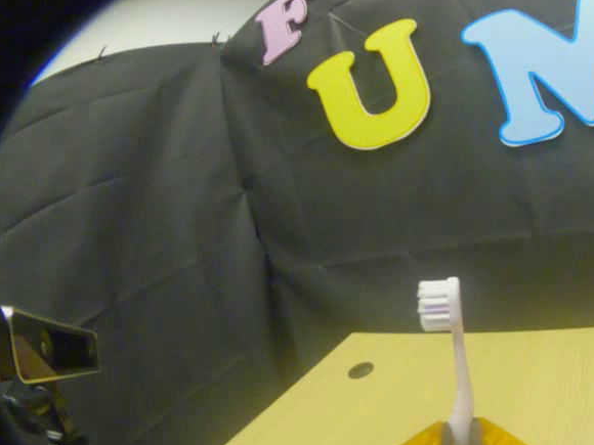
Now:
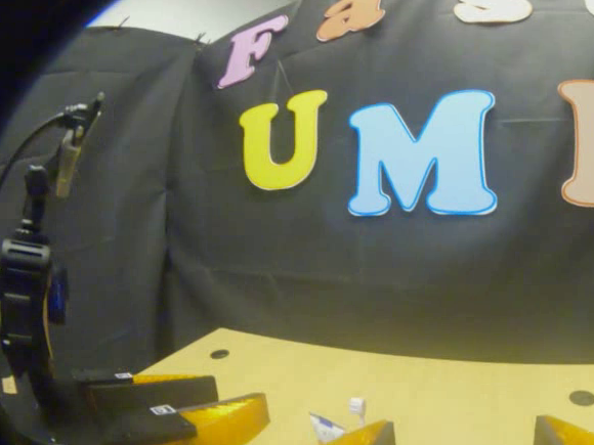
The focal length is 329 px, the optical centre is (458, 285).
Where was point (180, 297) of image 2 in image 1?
[296, 306]
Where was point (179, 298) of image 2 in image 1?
[295, 308]
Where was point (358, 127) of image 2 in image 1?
[479, 41]
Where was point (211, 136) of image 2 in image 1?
[278, 115]
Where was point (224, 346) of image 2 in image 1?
[365, 357]
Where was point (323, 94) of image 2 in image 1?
[409, 22]
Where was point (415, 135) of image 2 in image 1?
[566, 35]
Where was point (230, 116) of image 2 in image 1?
[294, 84]
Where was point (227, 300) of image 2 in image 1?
[354, 297]
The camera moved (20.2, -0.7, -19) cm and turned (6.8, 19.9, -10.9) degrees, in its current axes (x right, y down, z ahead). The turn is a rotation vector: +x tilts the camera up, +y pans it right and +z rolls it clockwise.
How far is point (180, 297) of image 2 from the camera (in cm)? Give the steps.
In image 1: (296, 306)
Lens distortion: too large to triangulate
Estimated depth ~ 88.3 cm
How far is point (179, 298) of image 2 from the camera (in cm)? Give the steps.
In image 1: (295, 308)
Lens distortion: too large to triangulate
Estimated depth ~ 88.2 cm
